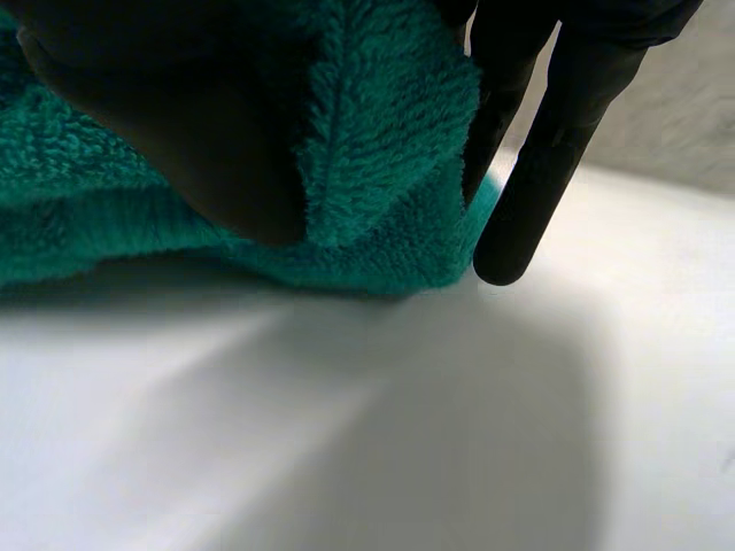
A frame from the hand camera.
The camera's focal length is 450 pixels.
**I want to know how far pixel (717, 101) is from pixel (645, 132).
[A] 0.104 metres
[B] 0.069 metres
[C] 0.234 metres
[D] 0.156 metres**
[B]

**Distance from pixel (719, 277) to pixel (729, 377)?
[A] 0.048 metres
[B] 0.089 metres**
[B]

**Camera distance of pixel (719, 277)?
[A] 0.225 metres
[B] 0.493 metres
[C] 0.103 metres**
[A]

**Would pixel (645, 132) be farther from the viewpoint than pixel (729, 377)?
[A] Yes
[B] No**
[A]

**Which one is farther, camera-wise: pixel (695, 39) or pixel (673, 256)?
[A] pixel (673, 256)
[B] pixel (695, 39)**
[B]

**What's the range from the camera to pixel (717, 101)?
[A] 1.682 metres
[B] 3.132 metres
[C] 0.904 metres
[D] 0.485 metres**
[D]

